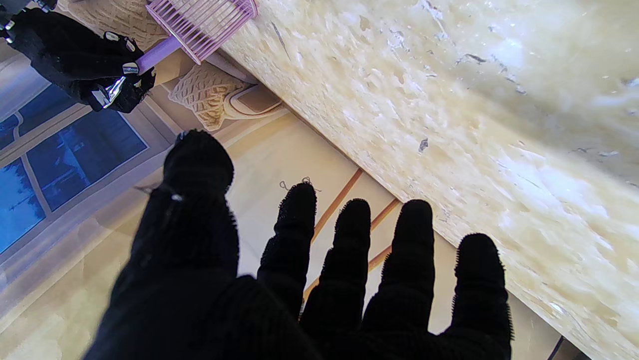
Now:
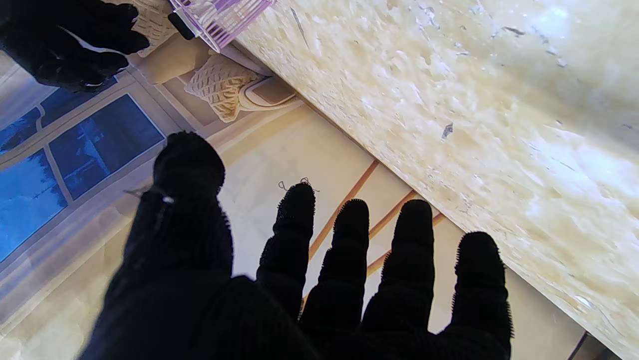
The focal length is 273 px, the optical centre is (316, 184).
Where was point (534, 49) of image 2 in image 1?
[495, 76]
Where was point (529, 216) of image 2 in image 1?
[502, 227]
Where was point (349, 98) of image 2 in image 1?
[331, 110]
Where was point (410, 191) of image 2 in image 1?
[393, 199]
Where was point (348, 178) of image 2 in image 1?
[333, 186]
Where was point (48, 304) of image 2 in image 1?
[25, 320]
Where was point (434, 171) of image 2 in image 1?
[414, 181]
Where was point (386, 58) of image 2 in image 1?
[362, 75]
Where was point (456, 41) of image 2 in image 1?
[425, 63]
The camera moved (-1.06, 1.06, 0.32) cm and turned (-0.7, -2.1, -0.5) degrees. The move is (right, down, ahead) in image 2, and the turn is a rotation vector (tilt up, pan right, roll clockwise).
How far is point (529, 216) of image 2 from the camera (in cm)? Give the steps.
Same point in image 1: (502, 227)
Lens distortion: small
Corrected for the turn = (502, 227) rotated by (0.7, 2.1, 0.5) degrees = (516, 226)
Shift in x = 516 - 529 = -13 px
Pixels from centre = 516 - 316 = 200 px
Depth = (focal length × move right - pixels from centre × move ahead) / shift = (273 × (-1.06) - 200 × 0.32) / (-13) = (-289.38 - 64) / (-13) = -353.38 / (-13) = 27.2 cm
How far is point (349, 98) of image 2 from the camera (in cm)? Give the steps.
Same point in image 1: (331, 110)
Lens distortion: small
Corrected for the turn = (331, 110) rotated by (0.7, 2.1, 0.5) degrees = (342, 106)
Shift in y = 106 - 98 = 8 px, too small to triangulate
Estimated depth ≈ 40.2 cm
